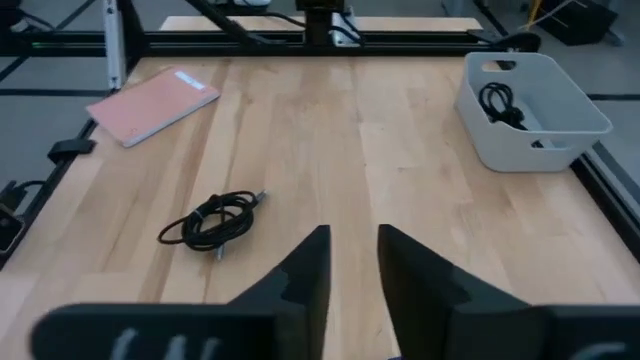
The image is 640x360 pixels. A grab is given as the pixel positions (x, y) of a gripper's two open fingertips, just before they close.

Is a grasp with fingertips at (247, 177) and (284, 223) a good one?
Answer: No

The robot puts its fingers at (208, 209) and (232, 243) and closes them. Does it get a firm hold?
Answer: No

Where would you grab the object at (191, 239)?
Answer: [[173, 216], [218, 263]]

